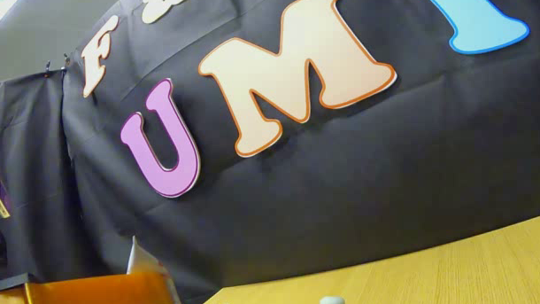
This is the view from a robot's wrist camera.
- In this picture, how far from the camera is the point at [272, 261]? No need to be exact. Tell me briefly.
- Depth: 0.66 meters.
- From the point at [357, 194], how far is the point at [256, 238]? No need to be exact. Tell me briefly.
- Looks like 0.29 meters.
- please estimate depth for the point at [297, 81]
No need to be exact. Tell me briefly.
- Looks like 0.59 meters.
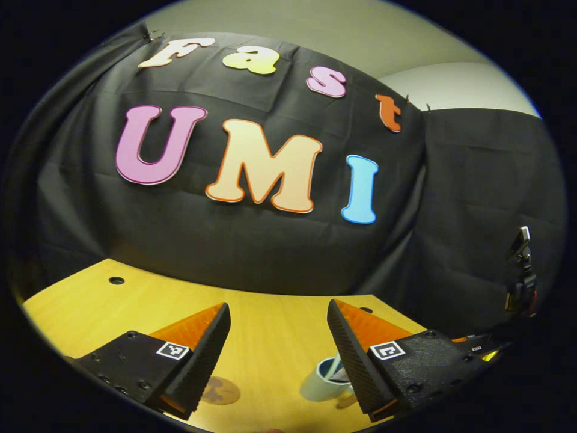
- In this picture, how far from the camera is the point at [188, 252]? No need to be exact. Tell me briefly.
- Depth: 0.54 meters.
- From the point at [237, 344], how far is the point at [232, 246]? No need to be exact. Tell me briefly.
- Looks like 0.33 meters.
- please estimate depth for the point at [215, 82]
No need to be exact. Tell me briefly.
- Looks like 0.49 meters.
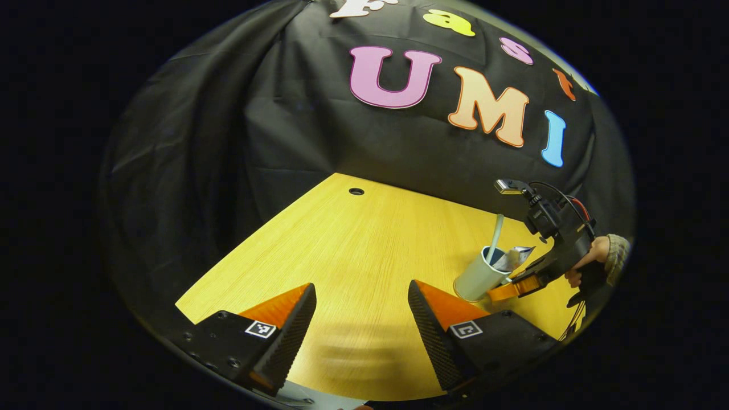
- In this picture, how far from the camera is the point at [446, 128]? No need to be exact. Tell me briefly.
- Depth: 0.53 meters.
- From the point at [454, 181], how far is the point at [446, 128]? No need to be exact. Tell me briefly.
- Looks like 0.23 meters.
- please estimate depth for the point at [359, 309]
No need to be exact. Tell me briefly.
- Looks like 0.24 meters.
